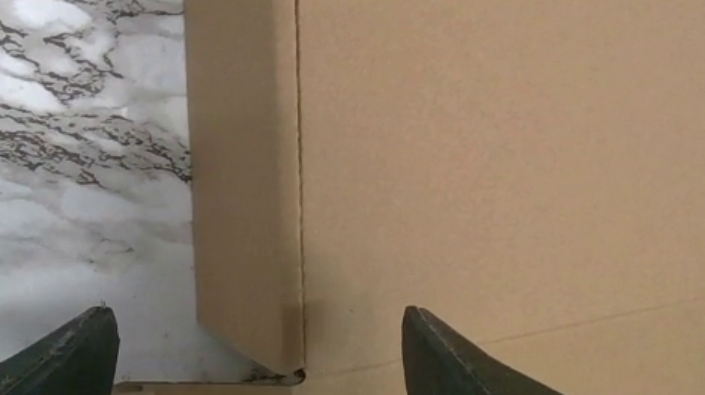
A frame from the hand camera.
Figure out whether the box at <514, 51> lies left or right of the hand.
Right.

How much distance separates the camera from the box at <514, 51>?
0.183 m.

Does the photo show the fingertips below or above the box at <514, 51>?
Below.

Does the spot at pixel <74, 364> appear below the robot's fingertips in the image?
Yes.

